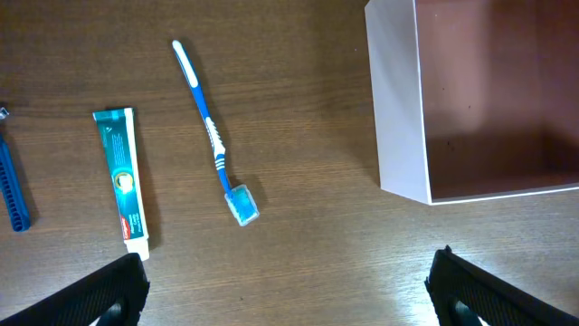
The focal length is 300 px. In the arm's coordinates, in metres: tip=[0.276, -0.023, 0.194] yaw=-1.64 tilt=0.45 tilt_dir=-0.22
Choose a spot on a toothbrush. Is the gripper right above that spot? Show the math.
Toothbrush: at (238, 195)
Spot straight below the gripper: (273, 193)
Error right in the picture ≈ -0.036 m
Error up in the picture ≈ 0.000 m
Picture right, in the arm's axes = (cos(yaw), sin(yaw)) = (cos(-1.64), sin(-1.64)) = (-0.069, -0.998)
Picture up, in the arm's axes = (-sin(yaw), cos(yaw)) = (0.998, -0.069)
Move = error right × picture right + error up × picture up = -0.036 × (-0.069, -0.998) + 0.000 × (0.998, -0.069) = (0.002, 0.036) m
New position = tip + move = (0.276, -0.023) + (0.002, 0.036) = (0.278, 0.013) m
Distance to move = √(0.002² + 0.036²) = 0.036 m
Lined up (within 0.02 m)? 0.036 ≥ 0.02, so no
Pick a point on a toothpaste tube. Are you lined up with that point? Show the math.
Toothpaste tube: at (115, 123)
Spot straight below the gripper: (273, 193)
Error right in the picture ≈ -0.151 m
Error up in the picture ≈ 0.067 m
Picture right, in the arm's axes = (cos(yaw), sin(yaw)) = (cos(-1.64), sin(-1.64)) = (-0.069, -0.998)
Picture up, in the arm's axes = (-sin(yaw), cos(yaw)) = (0.998, -0.069)
Move = error right × picture right + error up × picture up = -0.151 × (-0.069, -0.998) + 0.067 × (0.998, -0.069) = (0.077, 0.146) m
New position = tip + move = (0.276, -0.023) + (0.077, 0.146) = (0.353, 0.123) m
Distance to move = √(0.077² + 0.146²) = 0.165 m
Lined up (within 0.02 m)? 0.165 ≥ 0.02, so no
